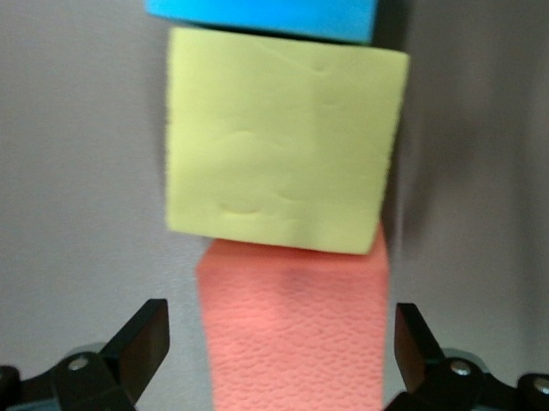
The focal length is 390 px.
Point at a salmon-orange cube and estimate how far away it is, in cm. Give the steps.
Position in the image: (293, 322)
Opposite edges: (205, 335), (386, 316)
Apparent size = sqrt((386 - 205)^2 + (335 - 316)^2) = 182 px
True size: about 5.6 cm
Distance = focal length * true size / apparent size = 390 * 5.6 / 182 = 12.0 cm
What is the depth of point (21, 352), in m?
0.19
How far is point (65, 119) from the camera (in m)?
0.16
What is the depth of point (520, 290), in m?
0.19
